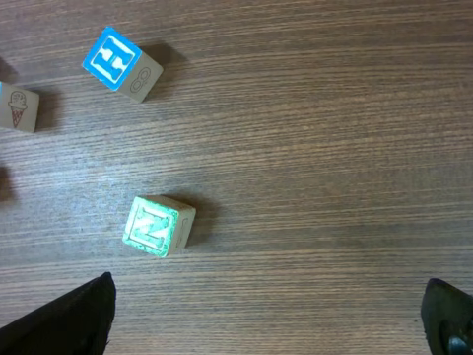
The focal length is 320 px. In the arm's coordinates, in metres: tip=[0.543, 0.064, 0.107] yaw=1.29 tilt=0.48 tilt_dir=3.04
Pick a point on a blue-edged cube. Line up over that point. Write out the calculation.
Blue-edged cube: pixel (128, 72)
Where the gripper would land: (286, 238)
Gap right in the image ≈ -0.094 m
Gap up in the image ≈ 0.101 m
Image right, in the arm's axes = (cos(yaw), sin(yaw)) = (cos(1.29), sin(1.29)) = (0.277, 0.961)
Image up, in the arm's axes = (-sin(yaw), cos(yaw)) = (-0.961, 0.277)
Move = gap right * image right + gap up * image up = -0.094 * (0.277, 0.961) + 0.101 * (-0.961, 0.277) = (-0.123, -0.062) m
Goal = tip + move = (0.543, 0.064) + (-0.123, -0.062) = (0.420, 0.002) m
Distance to move = sqrt((-0.123)^2 + (-0.062)^2) = 0.138 m
Lined up before moving (within 0.02 m)? 0.138 >= 0.02, so no
